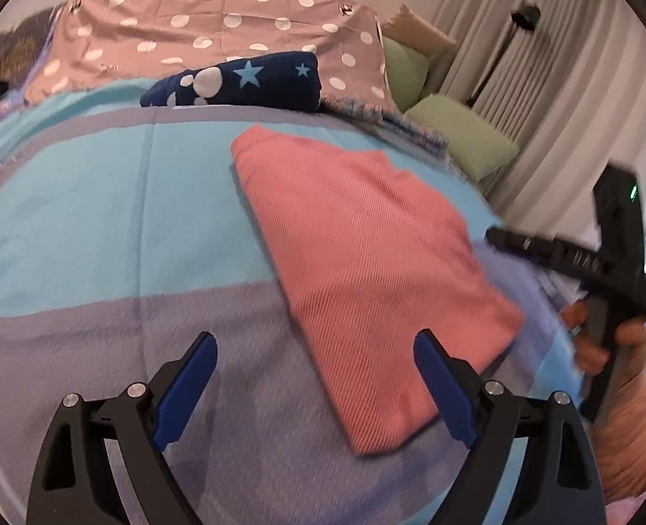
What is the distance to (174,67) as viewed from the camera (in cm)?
50.1

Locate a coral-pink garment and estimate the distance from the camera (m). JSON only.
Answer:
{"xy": [364, 255], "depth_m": 0.158}

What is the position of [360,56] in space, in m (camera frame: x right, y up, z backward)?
(0.166, 0.883, -0.906)

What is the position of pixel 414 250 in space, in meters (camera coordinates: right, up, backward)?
(0.066, 0.009, -0.187)

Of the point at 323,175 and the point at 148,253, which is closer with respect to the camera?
the point at 148,253

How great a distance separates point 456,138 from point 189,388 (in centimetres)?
119.4

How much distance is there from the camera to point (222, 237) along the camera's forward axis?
0.17 metres

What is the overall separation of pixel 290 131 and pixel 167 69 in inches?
20.73

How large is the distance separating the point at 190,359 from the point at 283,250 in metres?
0.09

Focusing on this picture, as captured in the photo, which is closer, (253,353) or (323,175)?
(253,353)

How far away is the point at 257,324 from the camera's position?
0.454 feet

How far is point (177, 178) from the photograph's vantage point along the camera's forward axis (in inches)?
7.82

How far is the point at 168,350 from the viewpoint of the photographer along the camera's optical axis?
0.11m

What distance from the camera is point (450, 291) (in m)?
0.18

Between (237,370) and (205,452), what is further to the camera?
(237,370)

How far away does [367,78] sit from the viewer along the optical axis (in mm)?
932

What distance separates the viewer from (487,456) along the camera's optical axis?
0.140ft

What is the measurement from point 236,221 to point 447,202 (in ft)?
0.65
